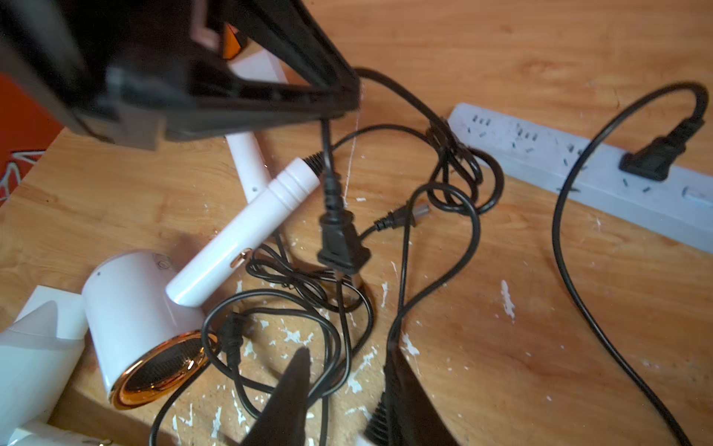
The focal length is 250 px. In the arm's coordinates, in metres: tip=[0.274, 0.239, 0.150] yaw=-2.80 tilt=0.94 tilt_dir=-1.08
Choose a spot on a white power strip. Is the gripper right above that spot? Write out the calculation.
White power strip: pixel (536, 152)
Going straight down, the gripper lands at: (382, 354)
Error right in the picture ≈ 0.153 m
Error up in the picture ≈ 0.156 m
Picture right, in the arm's axes = (cos(yaw), sin(yaw)) = (cos(-2.80), sin(-2.80)) = (-0.942, -0.335)
Picture up, in the arm's axes = (-sin(yaw), cos(yaw)) = (0.335, -0.942)
Move = error right × picture right + error up × picture up = 0.153 × (-0.942, -0.335) + 0.156 × (0.335, -0.942) = (-0.092, -0.198) m
Goal = tip + move = (0.274, 0.239) + (-0.092, -0.198) = (0.182, 0.041) m
Length of the move = √((-0.092)² + (-0.198)²) = 0.218 m
Lined up (within 0.02 m)? 0.218 ≥ 0.02, so no
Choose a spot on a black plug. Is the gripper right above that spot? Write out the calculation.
Black plug: pixel (644, 166)
Going straight down, the gripper lands at: (382, 354)
Error right in the picture ≈ 0.215 m
Error up in the picture ≈ 0.123 m
Picture right, in the arm's axes = (cos(yaw), sin(yaw)) = (cos(-2.80), sin(-2.80)) = (-0.942, -0.335)
Picture up, in the arm's axes = (-sin(yaw), cos(yaw)) = (0.335, -0.942)
Move = error right × picture right + error up × picture up = 0.215 × (-0.942, -0.335) + 0.123 × (0.335, -0.942) = (-0.161, -0.188) m
Goal = tip + move = (0.274, 0.239) + (-0.161, -0.188) = (0.113, 0.051) m
Length of the move = √((-0.161)² + (-0.188)²) = 0.248 m
Lined up (within 0.02 m)? 0.248 ≥ 0.02, so no
